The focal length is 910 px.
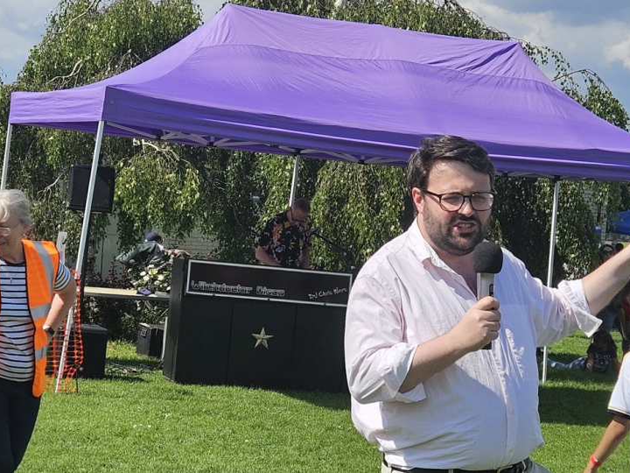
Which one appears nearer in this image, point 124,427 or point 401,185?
point 124,427

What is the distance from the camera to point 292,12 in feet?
53.2

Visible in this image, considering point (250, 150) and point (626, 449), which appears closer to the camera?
point (626, 449)

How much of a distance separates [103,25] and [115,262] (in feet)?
14.0

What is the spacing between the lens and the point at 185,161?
45.6 feet

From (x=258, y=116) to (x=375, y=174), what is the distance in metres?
5.70

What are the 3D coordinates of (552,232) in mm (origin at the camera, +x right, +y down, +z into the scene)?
(2895, -48, 11092)

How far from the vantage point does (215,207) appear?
576 inches

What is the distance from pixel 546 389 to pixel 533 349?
27.4ft

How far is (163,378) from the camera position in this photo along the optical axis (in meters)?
9.73

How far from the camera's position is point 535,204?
15.3 metres

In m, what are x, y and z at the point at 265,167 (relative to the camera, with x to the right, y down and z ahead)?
(-0.81, -1.12, 14.81)

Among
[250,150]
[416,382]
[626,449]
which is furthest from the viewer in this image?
[250,150]

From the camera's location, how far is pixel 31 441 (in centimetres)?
671

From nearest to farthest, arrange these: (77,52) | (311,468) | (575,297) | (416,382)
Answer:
(416,382)
(575,297)
(311,468)
(77,52)

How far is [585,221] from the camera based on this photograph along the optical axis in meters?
14.9

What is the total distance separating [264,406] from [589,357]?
606 centimetres

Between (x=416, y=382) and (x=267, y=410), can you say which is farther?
(x=267, y=410)

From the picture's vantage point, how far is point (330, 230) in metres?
13.6

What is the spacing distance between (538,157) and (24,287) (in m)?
6.01

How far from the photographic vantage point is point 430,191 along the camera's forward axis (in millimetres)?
2678

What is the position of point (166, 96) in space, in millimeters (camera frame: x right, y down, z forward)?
(-1315, -1237, 8023)

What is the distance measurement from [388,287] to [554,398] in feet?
26.8
